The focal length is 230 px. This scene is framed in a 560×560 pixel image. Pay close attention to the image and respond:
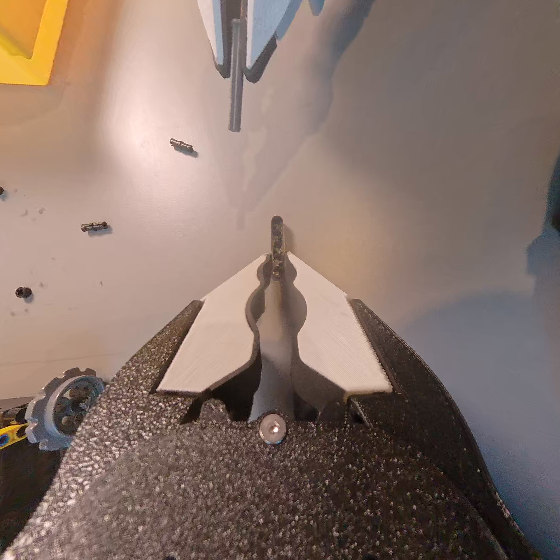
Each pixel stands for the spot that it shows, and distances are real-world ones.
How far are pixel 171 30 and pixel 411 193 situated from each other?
219 mm

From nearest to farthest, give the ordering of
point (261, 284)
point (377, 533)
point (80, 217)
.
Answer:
point (377, 533) < point (261, 284) < point (80, 217)

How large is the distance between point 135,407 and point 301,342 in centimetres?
4.9

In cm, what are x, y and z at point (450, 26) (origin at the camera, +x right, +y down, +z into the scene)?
(12.0, -17.9, 16.6)

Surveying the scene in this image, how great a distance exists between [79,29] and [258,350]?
0.291 metres

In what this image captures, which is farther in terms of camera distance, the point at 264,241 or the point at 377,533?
the point at 264,241

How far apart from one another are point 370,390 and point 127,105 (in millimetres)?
241

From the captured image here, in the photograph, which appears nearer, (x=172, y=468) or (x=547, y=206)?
(x=172, y=468)

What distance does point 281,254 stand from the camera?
149 millimetres

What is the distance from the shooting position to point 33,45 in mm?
153

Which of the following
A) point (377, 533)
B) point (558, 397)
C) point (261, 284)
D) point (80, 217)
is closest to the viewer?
point (377, 533)

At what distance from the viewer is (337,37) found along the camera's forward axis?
0.171m

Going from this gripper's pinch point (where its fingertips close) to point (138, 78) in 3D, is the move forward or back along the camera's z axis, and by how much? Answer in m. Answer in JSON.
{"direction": "forward", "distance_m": 0.026}

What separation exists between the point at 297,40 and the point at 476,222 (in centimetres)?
18.0

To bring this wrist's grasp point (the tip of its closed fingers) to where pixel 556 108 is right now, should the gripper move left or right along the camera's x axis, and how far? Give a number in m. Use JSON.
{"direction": "right", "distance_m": 0.181}

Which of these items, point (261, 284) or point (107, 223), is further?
point (107, 223)

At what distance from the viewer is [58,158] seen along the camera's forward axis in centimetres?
17.5

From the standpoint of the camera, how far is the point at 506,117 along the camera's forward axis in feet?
0.510

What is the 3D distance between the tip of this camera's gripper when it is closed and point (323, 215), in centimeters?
4.1

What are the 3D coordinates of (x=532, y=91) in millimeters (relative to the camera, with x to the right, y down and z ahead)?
(168, -125, 156)

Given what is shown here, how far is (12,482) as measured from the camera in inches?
4.78

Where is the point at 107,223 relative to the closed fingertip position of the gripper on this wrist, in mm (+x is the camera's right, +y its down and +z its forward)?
(-122, -26, 14)

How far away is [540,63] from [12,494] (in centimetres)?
40.5

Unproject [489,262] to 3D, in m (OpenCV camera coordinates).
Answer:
(0.130, -0.011, 0.146)

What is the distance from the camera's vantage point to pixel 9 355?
0.159m

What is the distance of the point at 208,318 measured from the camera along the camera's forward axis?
3.44 inches

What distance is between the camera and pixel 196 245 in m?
0.160
